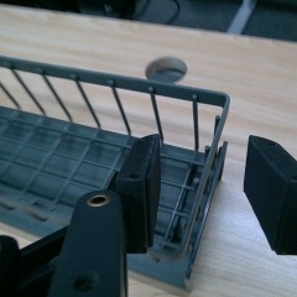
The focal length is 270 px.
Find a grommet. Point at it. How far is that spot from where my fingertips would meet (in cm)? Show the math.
Where the fingertips would meet: at (202, 164), depth ≈ 11.2 cm
Grommet: at (167, 67), depth ≈ 32.9 cm
Forward = object depth - fingertip depth = 32.9 - 11.2 = 21.7 cm
Right of the fingertips ≈ -2.6 cm
Down from the fingertips ≈ -10.5 cm
Straight-line distance = sqrt(forward^2 + right^2 + down^2) = sqrt(21.7^2 + (-2.6)^2 + (-10.5)^2) = 24.2 cm
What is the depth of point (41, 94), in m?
0.31
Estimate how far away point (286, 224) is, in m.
0.07
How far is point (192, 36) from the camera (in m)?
0.35
